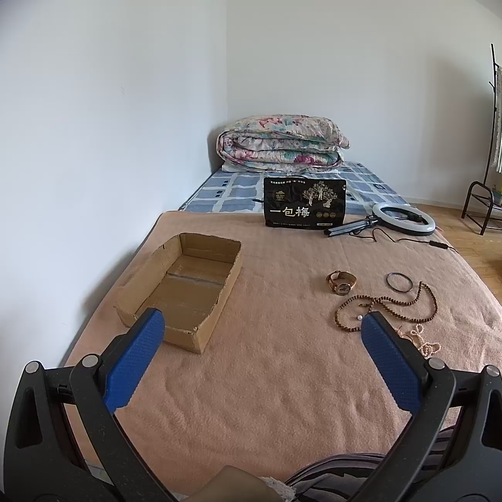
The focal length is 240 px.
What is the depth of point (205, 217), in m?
0.762
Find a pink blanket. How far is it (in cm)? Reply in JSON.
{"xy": [282, 391], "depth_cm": 29.2}
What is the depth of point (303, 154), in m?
1.260
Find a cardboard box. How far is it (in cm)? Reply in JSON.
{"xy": [187, 279], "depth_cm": 48.9}
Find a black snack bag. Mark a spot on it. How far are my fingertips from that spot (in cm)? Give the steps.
Where the fingertips would meet: at (259, 306), depth ≈ 13.1 cm
Black snack bag: at (294, 202), depth ≈ 66.5 cm
Ahead = object depth - fingertip depth = 66.5 - 13.1 = 53.4 cm
Right of the fingertips ≈ 9.8 cm
Down from the fingertips ≈ -15.3 cm
Total distance = √(ahead² + right² + down²) = √(53.4² + 9.8² + (-15.3)²) = 56.4 cm
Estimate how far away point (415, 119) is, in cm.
141.9
